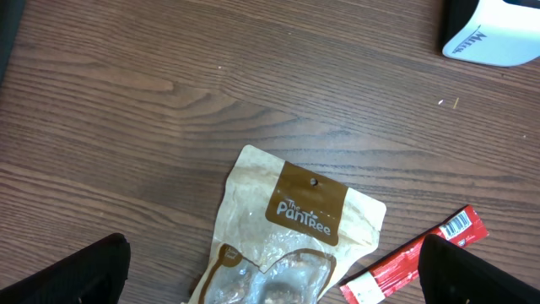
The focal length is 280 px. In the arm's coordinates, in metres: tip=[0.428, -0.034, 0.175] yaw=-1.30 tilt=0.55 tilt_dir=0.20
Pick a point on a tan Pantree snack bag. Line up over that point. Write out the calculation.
Tan Pantree snack bag: pixel (299, 223)
Going straight down, the gripper lands at: (262, 205)
Error right in the image ~ 0.033 m
Error up in the image ~ -0.015 m
Image right, in the arm's axes = (cos(yaw), sin(yaw)) = (cos(-1.30), sin(-1.30)) = (0.267, -0.964)
Image up, in the arm's axes = (-sin(yaw), cos(yaw)) = (0.964, 0.267)
Move = error right * image right + error up * image up = 0.033 * (0.267, -0.964) + (-0.015) * (0.964, 0.267) = (-0.006, -0.036) m
Target = tip + move = (0.428, -0.034) + (-0.006, -0.036) = (0.422, -0.070) m
Distance to move = sqrt((-0.006)**2 + (-0.036)**2) = 0.036 m
Already lined up (within 0.02 m)? 0.036 >= 0.02, so no
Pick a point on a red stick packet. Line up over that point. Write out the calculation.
Red stick packet: pixel (389, 274)
Going straight down, the gripper lands at: (262, 205)
Error right in the image ~ 0.125 m
Error up in the image ~ -0.068 m
Image right, in the arm's axes = (cos(yaw), sin(yaw)) = (cos(-1.30), sin(-1.30)) = (0.267, -0.964)
Image up, in the arm's axes = (-sin(yaw), cos(yaw)) = (0.964, 0.267)
Move = error right * image right + error up * image up = 0.125 * (0.267, -0.964) + (-0.068) * (0.964, 0.267) = (-0.032, -0.139) m
Target = tip + move = (0.428, -0.034) + (-0.032, -0.139) = (0.396, -0.173) m
Distance to move = sqrt((-0.032)**2 + (-0.139)**2) = 0.143 m
Already lined up (within 0.02 m)? 0.143 >= 0.02, so no
